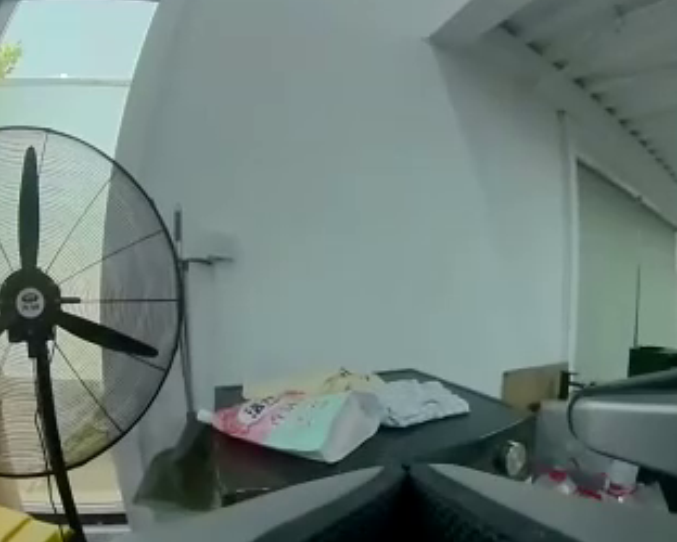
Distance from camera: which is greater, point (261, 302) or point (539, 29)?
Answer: Point (539, 29), I'd say.
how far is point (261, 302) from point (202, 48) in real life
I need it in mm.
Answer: About 910 millimetres, straight-line.
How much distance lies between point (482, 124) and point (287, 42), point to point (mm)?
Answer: Approximately 993 millimetres.
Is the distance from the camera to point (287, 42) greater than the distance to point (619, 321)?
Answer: No
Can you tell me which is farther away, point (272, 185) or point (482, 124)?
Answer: Point (482, 124).
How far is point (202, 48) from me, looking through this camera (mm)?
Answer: That's 1039 millimetres.
